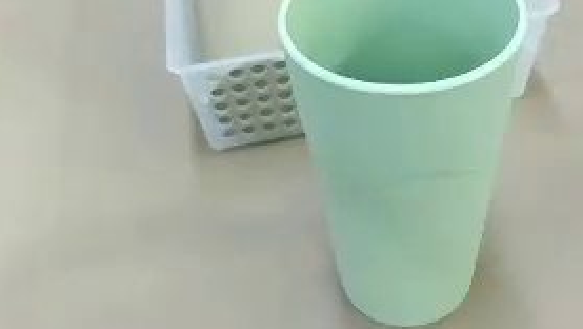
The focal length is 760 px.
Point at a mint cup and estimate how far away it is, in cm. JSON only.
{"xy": [403, 36], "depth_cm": 30.6}
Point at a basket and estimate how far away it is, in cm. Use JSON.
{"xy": [238, 95], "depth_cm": 40.7}
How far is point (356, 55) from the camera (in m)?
0.307
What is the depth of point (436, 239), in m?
0.301
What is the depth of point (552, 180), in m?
0.409
